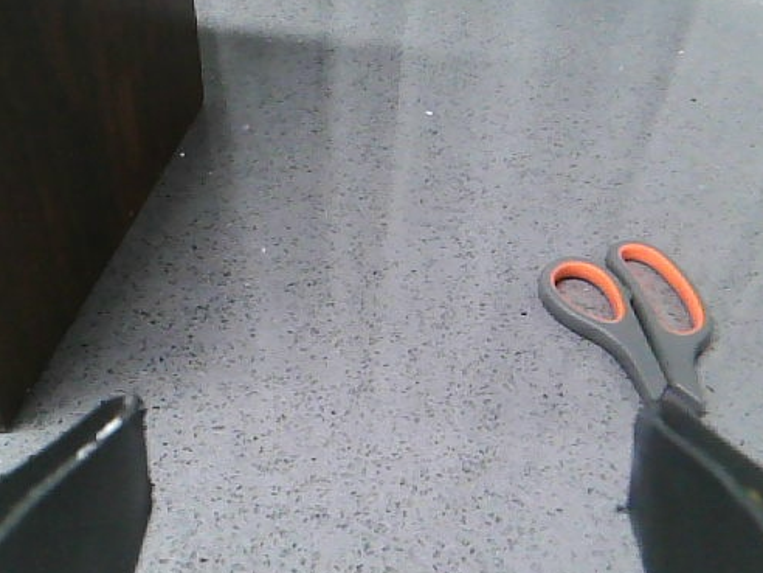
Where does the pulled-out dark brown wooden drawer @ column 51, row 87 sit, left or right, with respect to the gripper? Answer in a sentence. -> The pulled-out dark brown wooden drawer @ column 51, row 87 is positioned to the gripper's left.
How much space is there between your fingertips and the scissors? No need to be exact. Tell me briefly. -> Straight-line range from the fingertips to the scissors: 26 centimetres.
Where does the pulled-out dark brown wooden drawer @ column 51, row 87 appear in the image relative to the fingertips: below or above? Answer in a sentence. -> In the image, the pulled-out dark brown wooden drawer @ column 51, row 87 is above the fingertips.
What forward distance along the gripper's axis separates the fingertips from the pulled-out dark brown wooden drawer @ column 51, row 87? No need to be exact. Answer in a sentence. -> Looking down the gripper's axis, the fingertips are behind the pulled-out dark brown wooden drawer @ column 51, row 87 by 20 centimetres.
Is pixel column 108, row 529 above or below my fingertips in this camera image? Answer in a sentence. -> In the camera image, pixel column 108, row 529 is below the fingertips.
